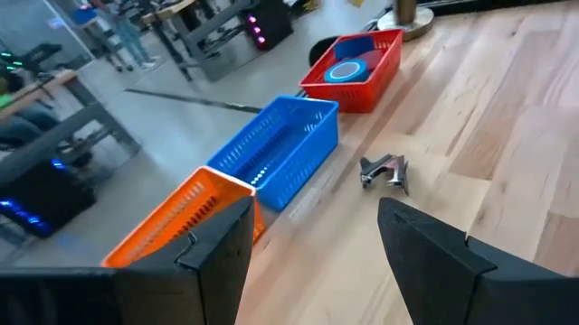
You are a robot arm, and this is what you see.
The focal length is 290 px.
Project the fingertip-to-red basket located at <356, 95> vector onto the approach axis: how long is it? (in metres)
Around 0.305 m.
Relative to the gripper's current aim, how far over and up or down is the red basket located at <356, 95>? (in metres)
Right by 0.076 m / up by 0.010 m.
